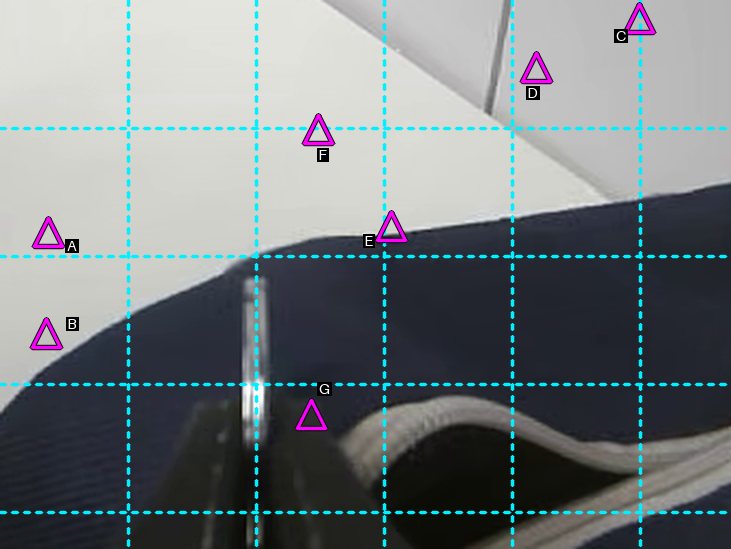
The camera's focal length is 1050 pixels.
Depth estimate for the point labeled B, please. 474 millimeters.
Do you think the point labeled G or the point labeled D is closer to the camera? The point labeled G.
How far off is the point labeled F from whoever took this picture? 582 millimeters.
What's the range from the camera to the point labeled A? 519 millimeters.
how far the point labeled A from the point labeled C 301 millimeters.
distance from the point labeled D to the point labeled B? 284 millimeters.
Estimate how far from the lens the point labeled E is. 532 millimeters.
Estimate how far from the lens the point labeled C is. 493 millimeters.
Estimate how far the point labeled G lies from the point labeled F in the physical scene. 480 millimeters.
